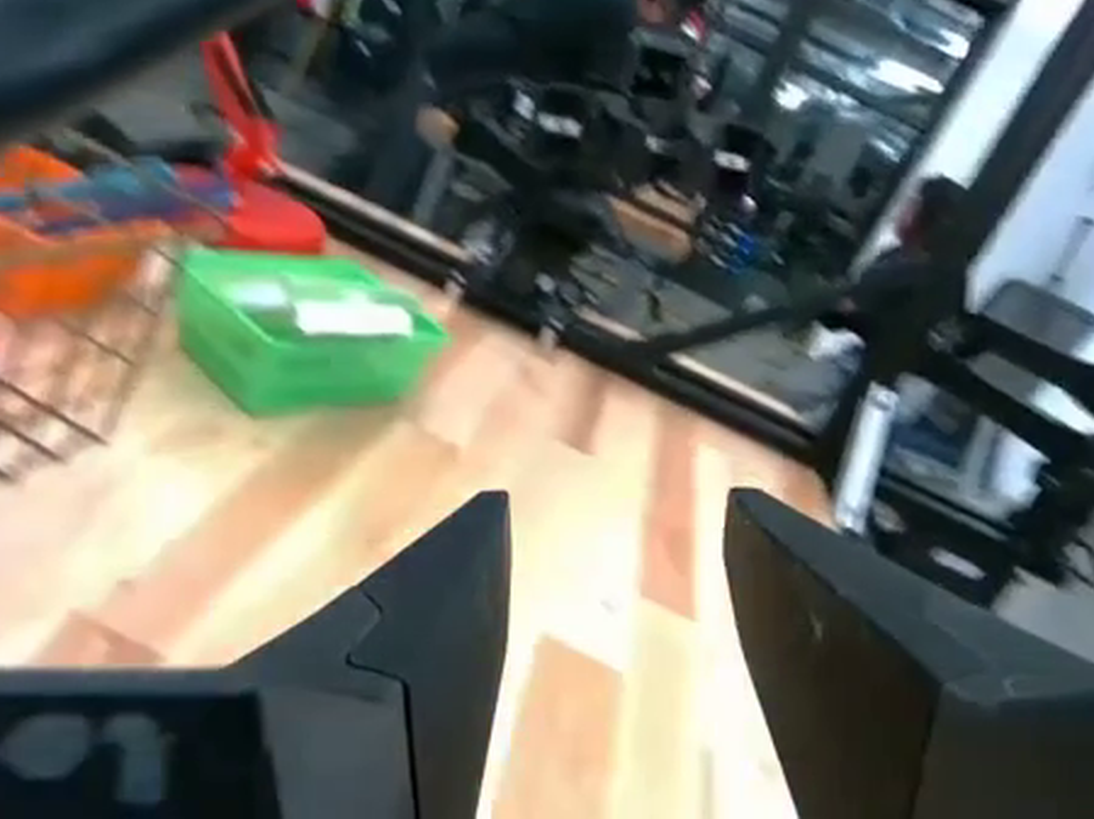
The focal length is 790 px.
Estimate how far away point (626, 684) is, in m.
0.39
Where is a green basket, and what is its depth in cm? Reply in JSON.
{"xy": [283, 377], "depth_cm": 44.5}
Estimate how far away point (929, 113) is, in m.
3.38
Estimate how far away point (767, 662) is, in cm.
9.0
